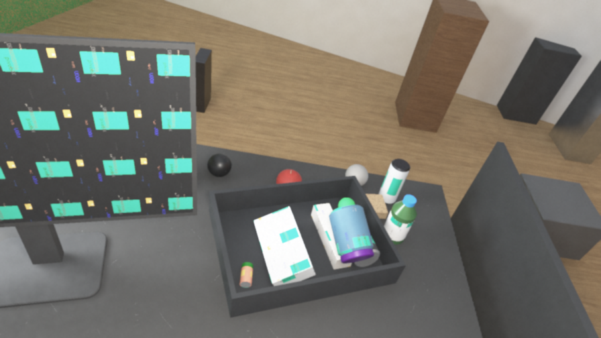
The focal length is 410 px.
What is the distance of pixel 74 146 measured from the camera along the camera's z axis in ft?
2.242

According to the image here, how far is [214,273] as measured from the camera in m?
0.934

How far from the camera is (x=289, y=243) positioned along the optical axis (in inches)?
37.43

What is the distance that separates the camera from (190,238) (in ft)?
3.263

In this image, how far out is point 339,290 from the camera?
930mm

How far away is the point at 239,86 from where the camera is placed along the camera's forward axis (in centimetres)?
290.0

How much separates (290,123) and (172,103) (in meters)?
2.023

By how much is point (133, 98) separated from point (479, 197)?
100.7cm

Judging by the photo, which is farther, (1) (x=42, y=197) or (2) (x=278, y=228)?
(2) (x=278, y=228)

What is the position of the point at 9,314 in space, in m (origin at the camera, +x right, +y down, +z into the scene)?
(-0.563, 0.282, 0.796)

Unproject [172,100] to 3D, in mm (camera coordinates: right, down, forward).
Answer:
(-207, -111, 664)

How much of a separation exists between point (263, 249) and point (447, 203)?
1666 millimetres

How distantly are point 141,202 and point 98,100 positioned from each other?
0.238m

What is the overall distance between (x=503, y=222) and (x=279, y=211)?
589 mm

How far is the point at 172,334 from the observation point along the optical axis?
2.683 ft

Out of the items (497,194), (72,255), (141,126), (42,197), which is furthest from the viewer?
(497,194)

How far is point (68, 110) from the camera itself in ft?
2.088

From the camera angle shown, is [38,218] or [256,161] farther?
[256,161]

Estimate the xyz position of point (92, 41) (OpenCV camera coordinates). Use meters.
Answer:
(-0.289, -0.178, 0.574)

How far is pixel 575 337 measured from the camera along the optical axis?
777 millimetres

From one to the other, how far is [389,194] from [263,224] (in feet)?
1.256

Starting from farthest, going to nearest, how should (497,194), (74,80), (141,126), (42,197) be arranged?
(497,194) > (42,197) > (141,126) > (74,80)
